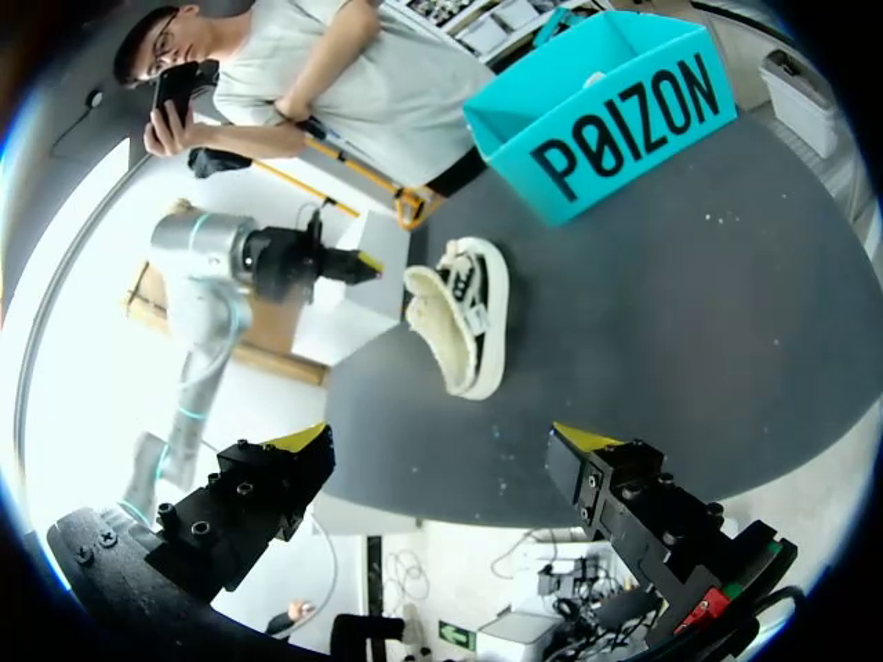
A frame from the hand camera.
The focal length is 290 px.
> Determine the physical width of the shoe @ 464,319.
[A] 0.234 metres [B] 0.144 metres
B
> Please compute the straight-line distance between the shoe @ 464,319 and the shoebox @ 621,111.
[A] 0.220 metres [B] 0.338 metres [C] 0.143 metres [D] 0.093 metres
B
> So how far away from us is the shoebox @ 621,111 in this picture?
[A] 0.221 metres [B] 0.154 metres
A
